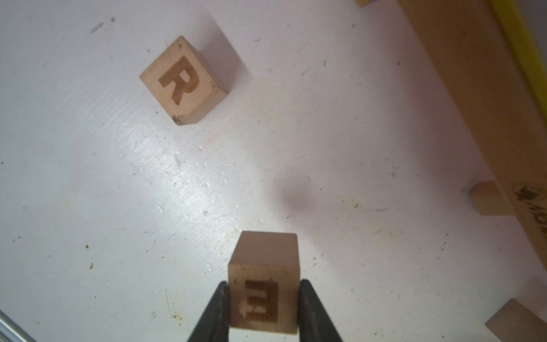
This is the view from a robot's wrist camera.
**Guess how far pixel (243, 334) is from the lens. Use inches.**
Approx. 7.1 in.

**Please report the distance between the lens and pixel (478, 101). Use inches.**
Approx. 3.9 in.

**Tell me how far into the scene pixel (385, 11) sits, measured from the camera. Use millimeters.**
Approx. 129 mm.

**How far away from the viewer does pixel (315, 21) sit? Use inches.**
Approx. 5.1 in.

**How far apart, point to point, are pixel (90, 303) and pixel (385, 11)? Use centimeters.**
Approx. 29.0 cm.

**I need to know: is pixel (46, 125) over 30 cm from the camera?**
No.

